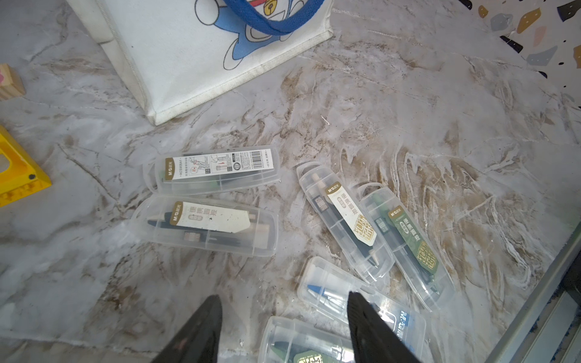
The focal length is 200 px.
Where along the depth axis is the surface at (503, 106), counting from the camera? 35.8 centimeters.
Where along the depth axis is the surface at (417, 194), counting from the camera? 26.6 centimeters.
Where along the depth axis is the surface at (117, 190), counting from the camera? 21.0 centimeters.
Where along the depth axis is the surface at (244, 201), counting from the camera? 22.8 centimeters.
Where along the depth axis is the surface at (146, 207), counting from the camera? 20.8 centimeters.
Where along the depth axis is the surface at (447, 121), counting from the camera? 32.3 centimeters.
